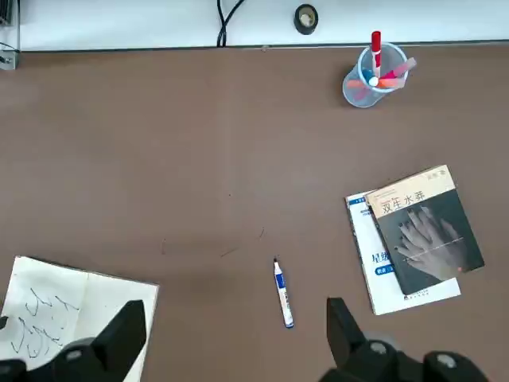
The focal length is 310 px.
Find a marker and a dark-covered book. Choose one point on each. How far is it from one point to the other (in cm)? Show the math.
Marker: at (278, 274), depth ≈ 59.9 cm
Dark-covered book: at (425, 228), depth ≈ 58.7 cm
Difference in the image plane ≈ 29.4 cm
Depth difference = 59.9 − 58.7 = 1.2 cm
Straight-line distance = √(difference in the image plane² + depth difference²) = √(29.4² + 1.2²) = 29.4 cm
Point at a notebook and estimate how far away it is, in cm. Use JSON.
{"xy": [57, 305], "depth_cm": 59.0}
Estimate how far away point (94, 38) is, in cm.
63.4
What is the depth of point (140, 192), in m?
0.617
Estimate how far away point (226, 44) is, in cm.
63.5
